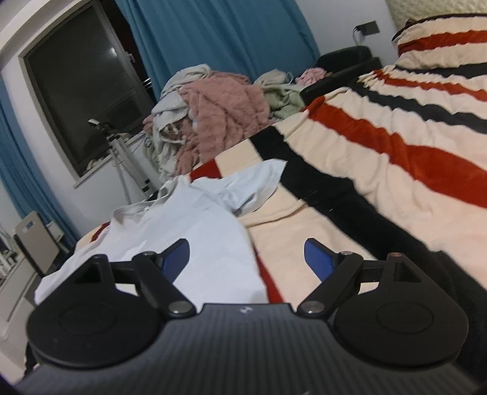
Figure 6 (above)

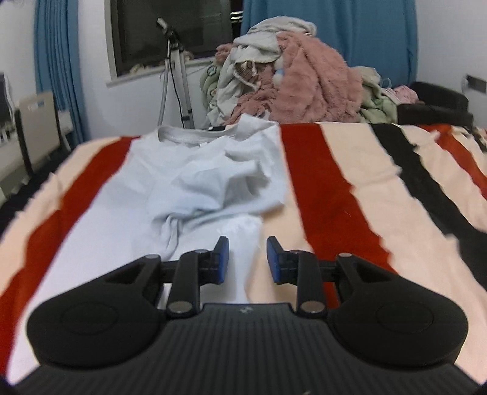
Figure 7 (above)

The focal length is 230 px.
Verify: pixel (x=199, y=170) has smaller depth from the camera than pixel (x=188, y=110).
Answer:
yes
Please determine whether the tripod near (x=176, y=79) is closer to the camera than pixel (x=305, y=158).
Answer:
no
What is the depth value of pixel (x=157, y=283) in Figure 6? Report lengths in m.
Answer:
approximately 0.07 meters
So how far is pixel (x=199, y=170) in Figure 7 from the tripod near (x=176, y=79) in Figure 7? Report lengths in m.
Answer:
approximately 1.12 meters
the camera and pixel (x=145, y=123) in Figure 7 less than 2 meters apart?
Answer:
yes
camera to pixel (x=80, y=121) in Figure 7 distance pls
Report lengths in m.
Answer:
approximately 1.35 meters
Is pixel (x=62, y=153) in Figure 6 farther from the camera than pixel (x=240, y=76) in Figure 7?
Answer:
yes
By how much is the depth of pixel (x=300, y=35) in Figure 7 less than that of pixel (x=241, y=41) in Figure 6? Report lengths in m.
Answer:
0.64 meters
